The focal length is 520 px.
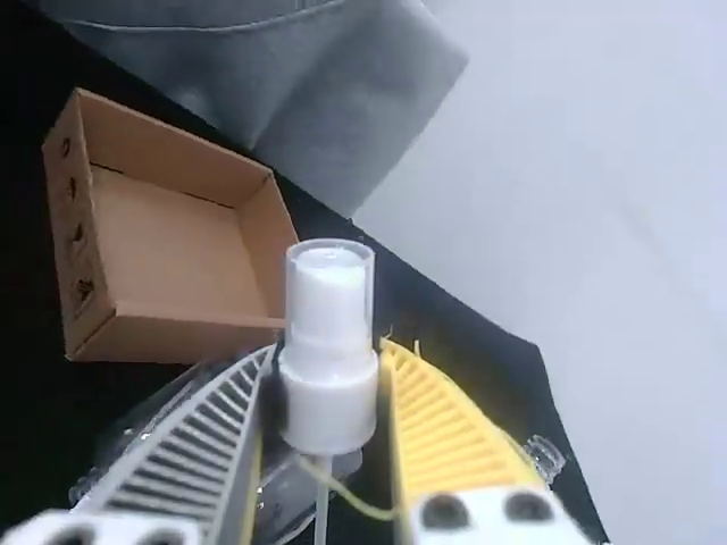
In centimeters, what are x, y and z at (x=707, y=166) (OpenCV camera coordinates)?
(49.6, -14.2, 72.2)

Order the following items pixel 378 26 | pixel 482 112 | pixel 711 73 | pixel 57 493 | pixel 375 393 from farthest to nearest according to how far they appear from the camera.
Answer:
pixel 482 112, pixel 711 73, pixel 378 26, pixel 57 493, pixel 375 393

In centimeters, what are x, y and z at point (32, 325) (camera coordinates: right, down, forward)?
(-16.0, 2.9, 26.0)

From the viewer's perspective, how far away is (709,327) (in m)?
0.727

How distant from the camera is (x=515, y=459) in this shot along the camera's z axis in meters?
0.086

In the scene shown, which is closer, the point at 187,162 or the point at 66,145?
the point at 66,145

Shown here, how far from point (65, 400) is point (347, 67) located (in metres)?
0.373

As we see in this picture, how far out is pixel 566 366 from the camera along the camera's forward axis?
0.814 meters

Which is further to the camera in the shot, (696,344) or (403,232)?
(403,232)

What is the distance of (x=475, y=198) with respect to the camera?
871 millimetres

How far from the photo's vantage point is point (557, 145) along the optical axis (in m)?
0.815

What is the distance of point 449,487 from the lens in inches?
3.24

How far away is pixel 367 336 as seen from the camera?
0.116 m

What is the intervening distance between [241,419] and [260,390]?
12 mm

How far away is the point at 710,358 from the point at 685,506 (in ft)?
0.759

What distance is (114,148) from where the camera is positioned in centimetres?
35.2

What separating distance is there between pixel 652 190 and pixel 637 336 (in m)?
0.216

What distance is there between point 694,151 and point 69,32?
774 millimetres

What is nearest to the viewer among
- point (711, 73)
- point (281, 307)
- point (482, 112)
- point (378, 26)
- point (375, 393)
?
point (375, 393)

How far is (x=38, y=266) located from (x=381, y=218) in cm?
69.7

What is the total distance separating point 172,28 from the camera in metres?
0.418

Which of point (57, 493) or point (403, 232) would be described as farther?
point (403, 232)

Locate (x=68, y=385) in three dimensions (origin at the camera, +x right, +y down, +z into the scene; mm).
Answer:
(-140, 58, 257)
